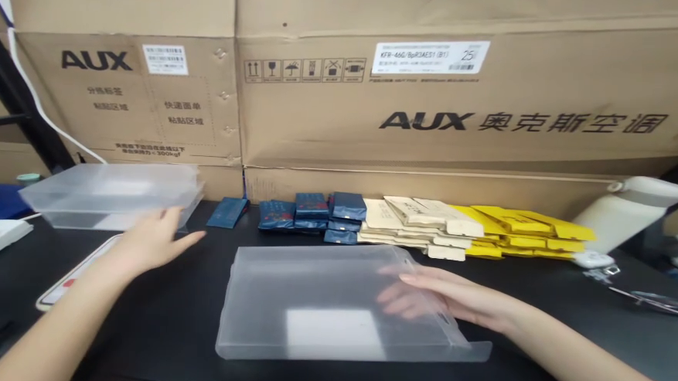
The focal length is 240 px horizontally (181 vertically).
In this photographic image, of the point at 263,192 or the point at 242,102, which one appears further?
the point at 263,192

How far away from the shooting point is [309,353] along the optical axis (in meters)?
0.253

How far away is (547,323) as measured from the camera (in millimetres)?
294

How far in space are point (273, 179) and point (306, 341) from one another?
347 mm

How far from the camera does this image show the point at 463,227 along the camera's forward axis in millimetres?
443

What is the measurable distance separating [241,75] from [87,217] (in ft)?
1.448

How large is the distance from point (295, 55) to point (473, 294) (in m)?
0.457

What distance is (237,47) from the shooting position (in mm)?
337

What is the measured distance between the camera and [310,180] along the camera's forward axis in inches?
19.43

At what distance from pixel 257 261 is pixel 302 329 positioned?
106 mm

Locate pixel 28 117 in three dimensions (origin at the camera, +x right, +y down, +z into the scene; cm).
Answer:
(-55.9, -18.0, 32.0)

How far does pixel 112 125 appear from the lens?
1.224 feet

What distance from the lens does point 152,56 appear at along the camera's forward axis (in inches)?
12.48

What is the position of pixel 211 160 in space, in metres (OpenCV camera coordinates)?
(-0.253, -0.079, 0.441)

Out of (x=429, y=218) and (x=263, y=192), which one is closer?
(x=429, y=218)

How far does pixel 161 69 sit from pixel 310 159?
311 mm

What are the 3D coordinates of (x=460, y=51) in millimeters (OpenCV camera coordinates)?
(155, -248, 383)

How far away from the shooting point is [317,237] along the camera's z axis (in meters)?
0.438

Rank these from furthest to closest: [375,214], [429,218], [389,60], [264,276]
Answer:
[375,214] → [429,218] → [389,60] → [264,276]

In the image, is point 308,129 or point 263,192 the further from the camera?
point 263,192

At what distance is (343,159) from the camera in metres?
0.463

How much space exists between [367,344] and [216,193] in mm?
433

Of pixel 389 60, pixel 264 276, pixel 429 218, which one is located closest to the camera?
pixel 264 276
